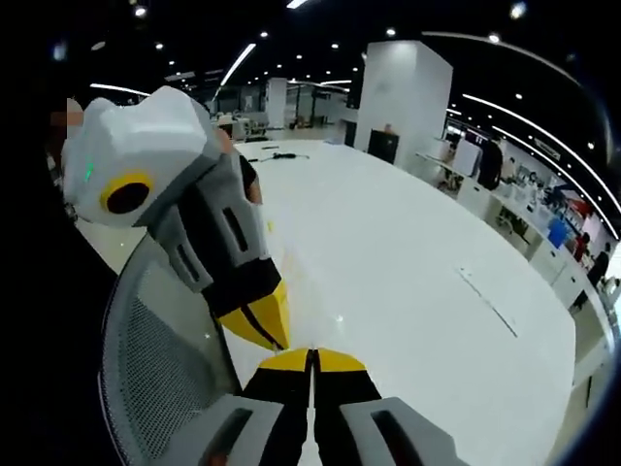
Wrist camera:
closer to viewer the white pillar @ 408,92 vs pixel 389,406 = pixel 389,406
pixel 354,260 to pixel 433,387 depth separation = 22.9cm
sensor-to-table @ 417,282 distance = 43.1cm
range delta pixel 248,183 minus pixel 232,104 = -456.4cm
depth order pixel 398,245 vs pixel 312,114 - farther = pixel 312,114
